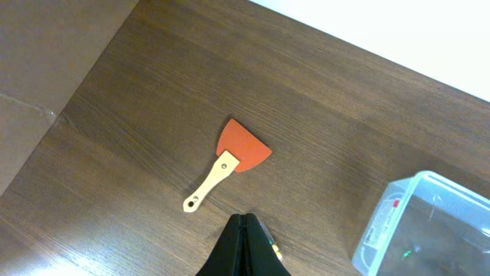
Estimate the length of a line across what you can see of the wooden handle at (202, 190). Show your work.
Physical size: about 12.8 cm
Endpoints: (186, 212), (232, 155)
Size in pixels = sqrt((232 - 186)^2 + (212 - 155)^2) = 73 px
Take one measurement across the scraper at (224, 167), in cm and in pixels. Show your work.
Physical size: about 17.9 cm
Endpoints: (188, 212), (252, 134)
Size in pixels = sqrt((252 - 188)^2 + (212 - 134)^2) = 101 px
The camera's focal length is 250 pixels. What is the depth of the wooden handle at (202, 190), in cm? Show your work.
Depth = focal length * physical size / size in pixels = 250 * 12.8 / 73 = 43.8 cm
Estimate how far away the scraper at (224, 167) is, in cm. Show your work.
Depth = focal length * physical size / size in pixels = 250 * 17.9 / 101 = 44.3 cm
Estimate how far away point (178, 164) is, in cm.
47.2
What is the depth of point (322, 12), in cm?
48.6
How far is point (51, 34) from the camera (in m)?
0.430
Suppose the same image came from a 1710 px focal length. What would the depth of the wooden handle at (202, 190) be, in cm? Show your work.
Depth = focal length * physical size / size in pixels = 1710 * 12.8 / 73 = 299.8 cm
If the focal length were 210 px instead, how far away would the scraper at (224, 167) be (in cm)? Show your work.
Depth = focal length * physical size / size in pixels = 210 * 17.9 / 101 = 37.2 cm
